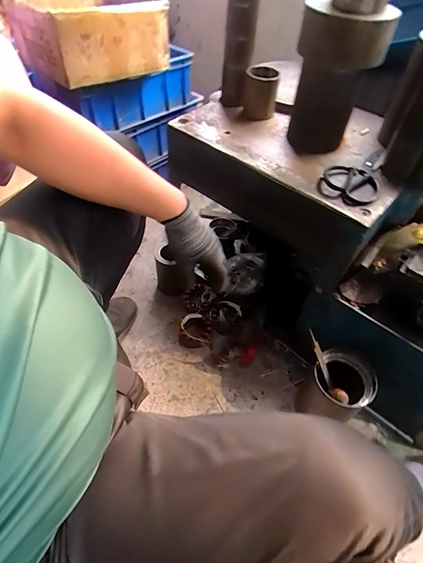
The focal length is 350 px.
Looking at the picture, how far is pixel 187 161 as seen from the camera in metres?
0.75

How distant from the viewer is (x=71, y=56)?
76.0 cm

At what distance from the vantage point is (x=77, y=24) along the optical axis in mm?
734

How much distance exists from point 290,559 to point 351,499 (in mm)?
70

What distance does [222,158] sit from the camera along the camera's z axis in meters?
0.67

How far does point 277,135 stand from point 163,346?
0.55m

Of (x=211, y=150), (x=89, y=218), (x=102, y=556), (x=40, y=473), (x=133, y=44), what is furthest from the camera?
(x=133, y=44)

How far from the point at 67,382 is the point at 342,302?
1.808 feet

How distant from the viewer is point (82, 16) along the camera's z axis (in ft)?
2.43

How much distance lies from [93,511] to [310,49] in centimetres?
73.4

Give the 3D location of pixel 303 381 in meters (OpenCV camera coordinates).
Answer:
(0.216, 0.236, 0.824)

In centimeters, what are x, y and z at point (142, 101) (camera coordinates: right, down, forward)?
(-19.5, -51.1, 98.8)

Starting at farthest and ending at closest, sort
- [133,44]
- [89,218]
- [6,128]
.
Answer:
1. [133,44]
2. [89,218]
3. [6,128]

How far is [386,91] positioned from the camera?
2.582ft

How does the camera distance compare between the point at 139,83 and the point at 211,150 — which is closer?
the point at 211,150

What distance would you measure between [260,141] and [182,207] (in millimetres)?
265

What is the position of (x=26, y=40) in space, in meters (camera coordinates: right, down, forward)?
(-0.436, -0.569, 0.823)

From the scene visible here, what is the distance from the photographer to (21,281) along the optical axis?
0.30 meters

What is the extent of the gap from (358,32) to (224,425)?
24.02 inches

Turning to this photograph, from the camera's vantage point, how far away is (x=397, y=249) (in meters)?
0.68

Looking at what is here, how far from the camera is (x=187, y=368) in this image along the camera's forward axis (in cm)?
85.1

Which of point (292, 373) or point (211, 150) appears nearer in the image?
point (211, 150)

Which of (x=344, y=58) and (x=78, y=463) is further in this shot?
(x=344, y=58)
